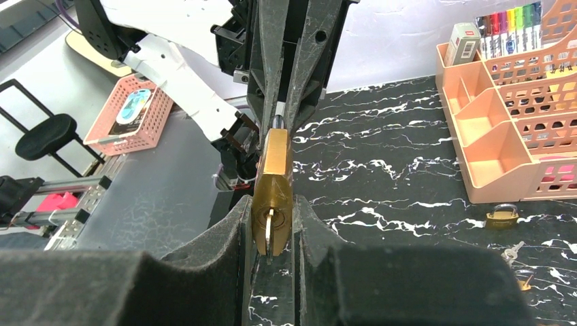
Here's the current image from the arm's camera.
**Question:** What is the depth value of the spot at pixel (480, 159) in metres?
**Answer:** Roughly 0.490 metres.

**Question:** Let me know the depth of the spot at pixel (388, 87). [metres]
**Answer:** Roughly 0.695 metres.

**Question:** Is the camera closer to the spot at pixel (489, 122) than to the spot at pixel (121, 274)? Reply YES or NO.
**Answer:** NO.

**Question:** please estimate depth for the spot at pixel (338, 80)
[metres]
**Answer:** Roughly 0.777 metres.

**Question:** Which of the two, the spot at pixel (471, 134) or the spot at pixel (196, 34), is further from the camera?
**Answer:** The spot at pixel (471, 134).

